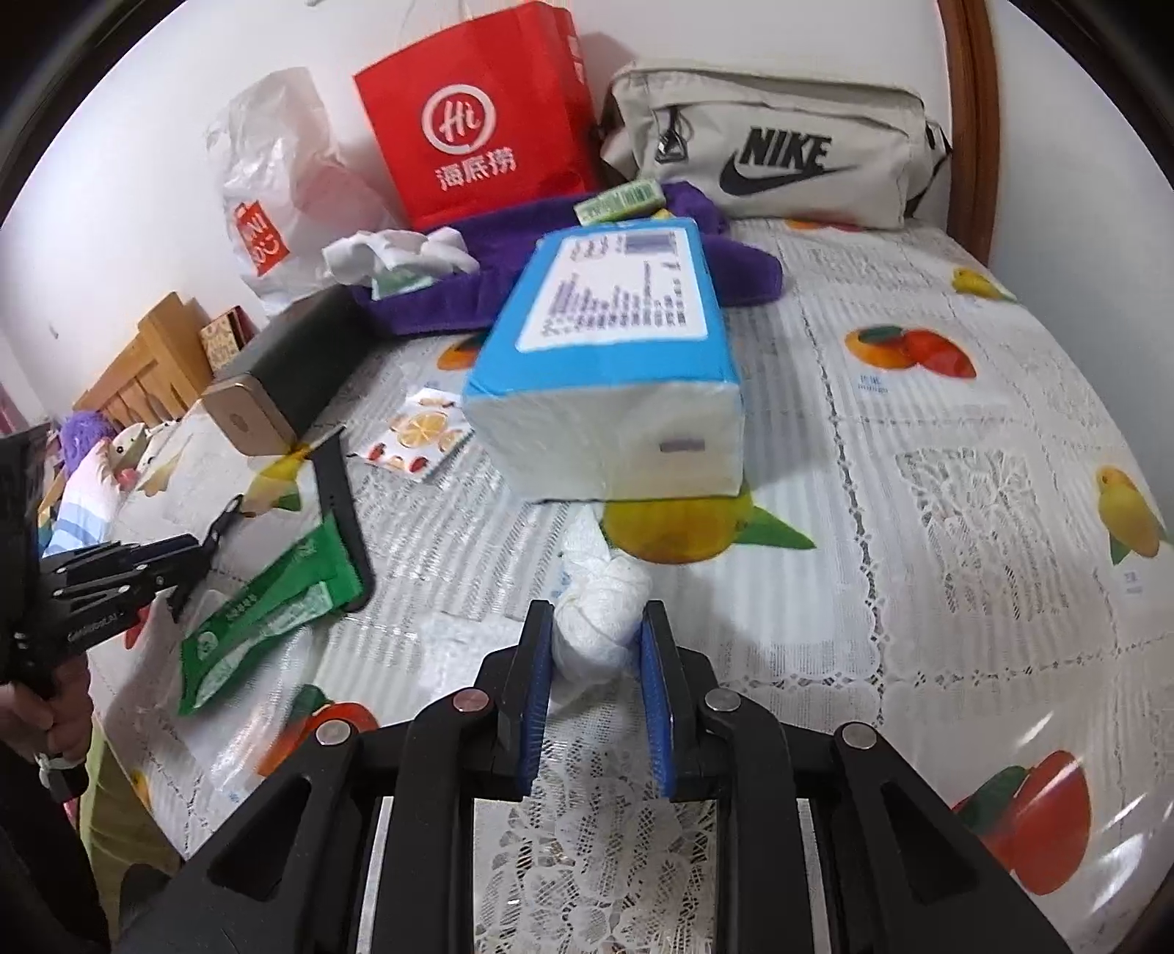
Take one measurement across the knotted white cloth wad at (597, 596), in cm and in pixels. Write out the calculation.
Actual size ≈ 2.2 cm
Endpoints: (564, 592), (645, 603)
Size in the image = sqrt((645 - 564)^2 + (603 - 592)^2) = 82 px
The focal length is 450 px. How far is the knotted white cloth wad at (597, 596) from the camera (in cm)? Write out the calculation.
Distance = focal length * actual size / size in the image = 450 * 2.2 / 82 = 12.1 cm
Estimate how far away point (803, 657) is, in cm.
11.8
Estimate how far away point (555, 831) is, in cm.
9.9
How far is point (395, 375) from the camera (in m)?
0.277
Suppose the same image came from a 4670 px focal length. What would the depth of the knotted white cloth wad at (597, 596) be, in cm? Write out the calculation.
Distance = focal length * actual size / size in the image = 4670 * 2.2 / 82 = 125.3 cm
